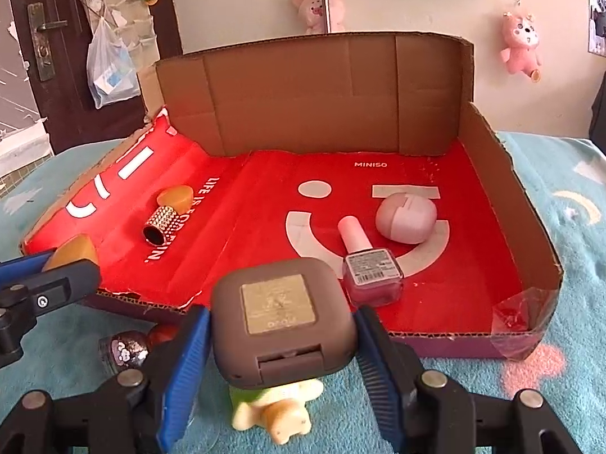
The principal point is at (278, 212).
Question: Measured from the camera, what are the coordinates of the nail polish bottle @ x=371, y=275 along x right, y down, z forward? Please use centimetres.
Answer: (5.5, 3.0, 20.3)

